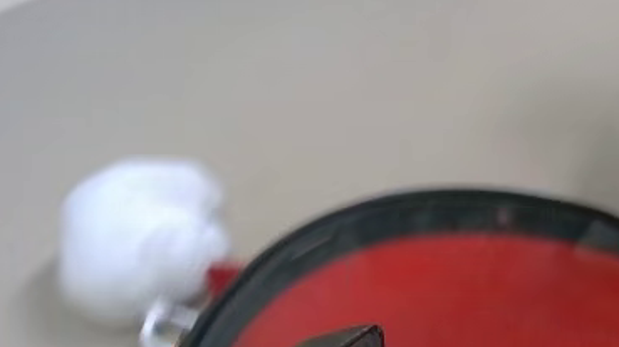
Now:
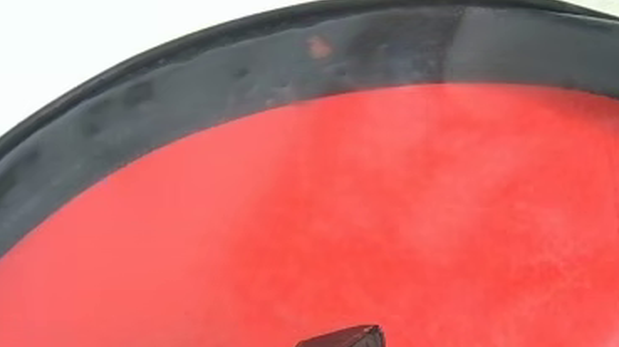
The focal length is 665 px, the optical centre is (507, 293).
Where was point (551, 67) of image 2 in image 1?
out of view
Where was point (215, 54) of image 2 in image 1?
[467, 217]
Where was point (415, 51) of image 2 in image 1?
[581, 243]
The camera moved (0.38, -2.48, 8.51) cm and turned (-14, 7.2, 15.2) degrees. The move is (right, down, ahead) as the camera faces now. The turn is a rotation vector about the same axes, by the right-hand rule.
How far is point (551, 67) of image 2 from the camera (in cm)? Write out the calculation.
Match in image 1: out of view, so can't triangulate
Depth ≈ 13.4 cm
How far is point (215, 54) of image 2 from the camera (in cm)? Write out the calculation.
Match in image 1: (467, 217)
Lens distortion: small
Corrected for the turn = (467, 217) rotated by (14, -7.2, -15.2) degrees = (335, 69)
Parallax in x = 335 - 215 = 120 px
Pixels from centre = 335 - 507 = -172 px
Depth = (focal length * move right - pixels from centre * move ahead) / parallax = (665 * 0.38 - (-172) * 8.51) / 120 = (252.7 - (-1463.72)) / 120 = 1716.42 / 120 = 14.3 cm
